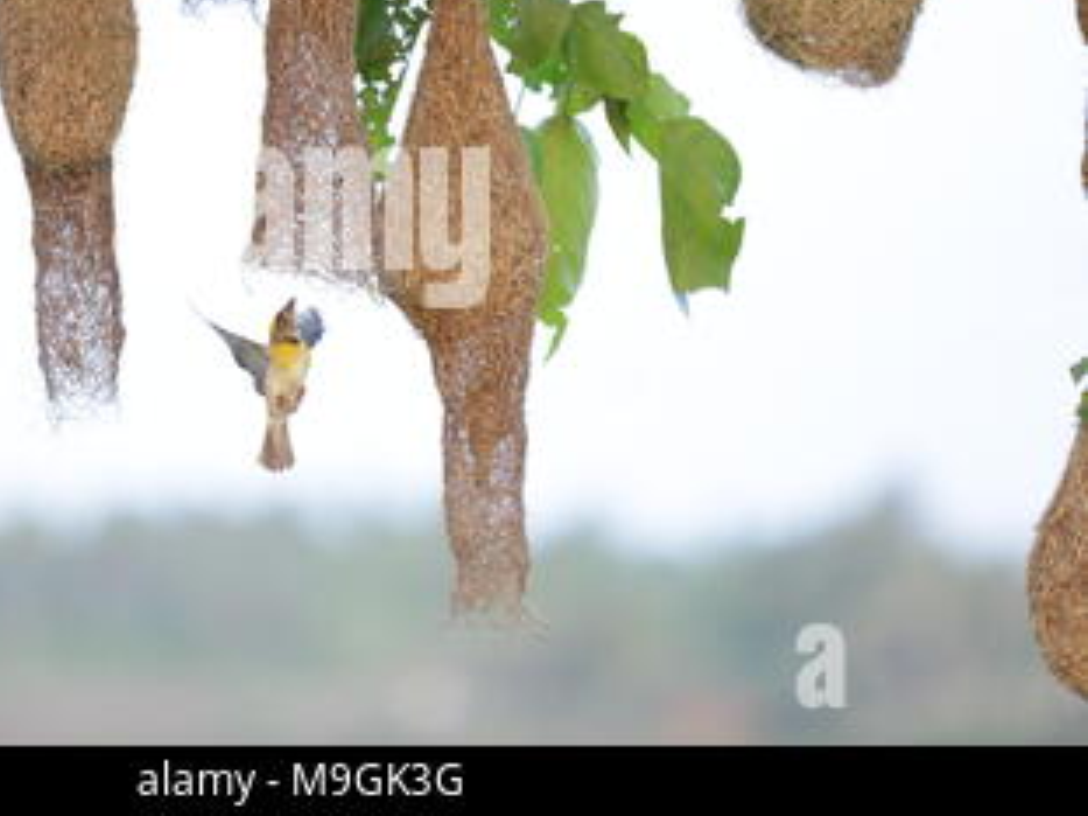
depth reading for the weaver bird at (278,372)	3.6 m
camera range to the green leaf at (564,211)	4.1 m
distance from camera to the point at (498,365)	3.5 m
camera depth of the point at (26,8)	3.4 m
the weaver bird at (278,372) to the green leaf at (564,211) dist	0.6 m
